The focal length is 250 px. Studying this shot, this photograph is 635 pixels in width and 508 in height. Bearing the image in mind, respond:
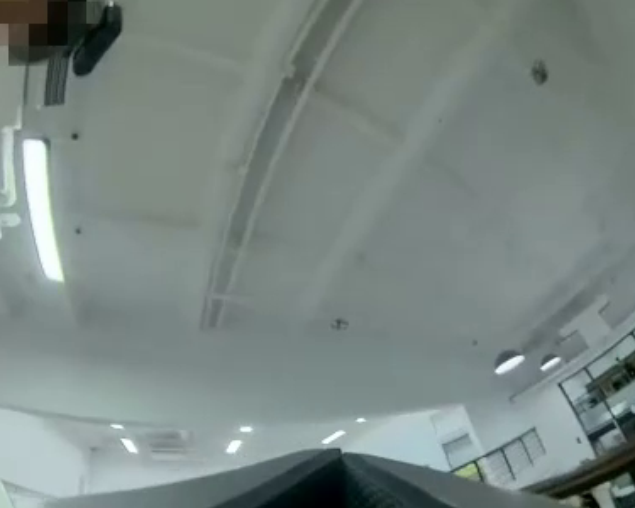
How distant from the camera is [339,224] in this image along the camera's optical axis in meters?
2.724

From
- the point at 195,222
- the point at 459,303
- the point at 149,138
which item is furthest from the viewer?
the point at 459,303

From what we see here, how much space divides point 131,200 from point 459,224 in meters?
3.407

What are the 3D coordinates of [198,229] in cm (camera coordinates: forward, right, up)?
(236.9, -110.9, 25.9)

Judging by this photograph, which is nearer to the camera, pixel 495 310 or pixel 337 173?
pixel 337 173

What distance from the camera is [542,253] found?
10.545 feet

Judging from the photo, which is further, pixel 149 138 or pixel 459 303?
pixel 459 303

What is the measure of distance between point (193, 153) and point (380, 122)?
157.4cm

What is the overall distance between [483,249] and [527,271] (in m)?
1.235

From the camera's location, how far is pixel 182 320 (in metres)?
2.909

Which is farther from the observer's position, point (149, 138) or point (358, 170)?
point (358, 170)

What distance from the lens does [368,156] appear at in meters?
2.384

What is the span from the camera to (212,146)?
2010mm

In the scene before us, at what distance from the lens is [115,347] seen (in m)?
2.361

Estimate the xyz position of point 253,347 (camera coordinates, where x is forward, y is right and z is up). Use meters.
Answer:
(3.000, -0.824, -1.142)

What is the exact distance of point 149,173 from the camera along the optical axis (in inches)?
78.43

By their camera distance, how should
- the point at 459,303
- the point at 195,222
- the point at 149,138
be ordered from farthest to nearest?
the point at 459,303 → the point at 195,222 → the point at 149,138

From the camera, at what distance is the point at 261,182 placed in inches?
88.96

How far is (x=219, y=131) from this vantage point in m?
1.957

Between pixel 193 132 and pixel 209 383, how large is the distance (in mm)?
2450

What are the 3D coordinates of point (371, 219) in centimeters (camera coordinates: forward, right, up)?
(274.1, 57.1, 38.1)

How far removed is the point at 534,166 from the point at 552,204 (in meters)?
0.779

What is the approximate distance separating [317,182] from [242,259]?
1.103 metres
